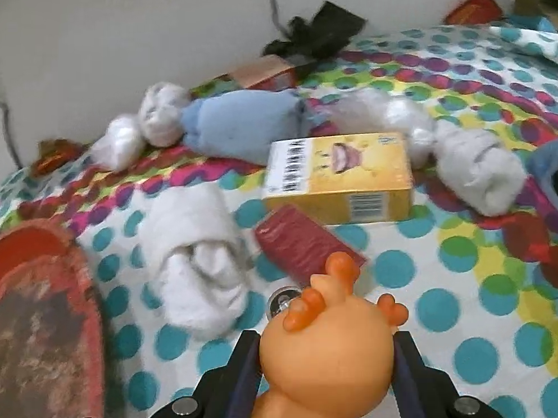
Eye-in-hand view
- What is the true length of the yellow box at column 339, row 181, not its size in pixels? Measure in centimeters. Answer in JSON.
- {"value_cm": 8.6}
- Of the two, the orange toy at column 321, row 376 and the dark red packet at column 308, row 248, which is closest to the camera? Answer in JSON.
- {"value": "orange toy"}
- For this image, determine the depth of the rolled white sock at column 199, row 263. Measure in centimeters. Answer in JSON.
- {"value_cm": 16.8}
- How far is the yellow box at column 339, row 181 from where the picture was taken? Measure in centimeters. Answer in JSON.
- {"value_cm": 19.3}
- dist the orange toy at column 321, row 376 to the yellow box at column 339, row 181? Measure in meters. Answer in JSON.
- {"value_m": 0.124}
